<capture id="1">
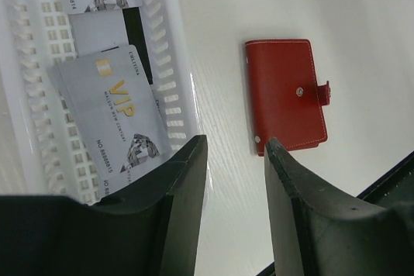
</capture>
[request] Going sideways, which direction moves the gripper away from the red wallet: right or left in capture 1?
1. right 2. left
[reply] 2
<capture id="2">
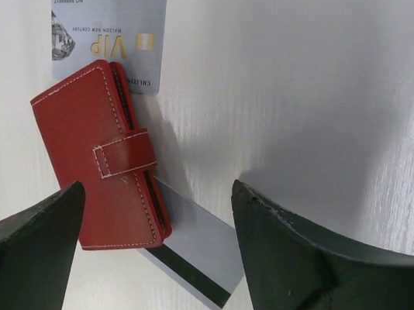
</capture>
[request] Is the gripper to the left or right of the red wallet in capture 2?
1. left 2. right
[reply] 2
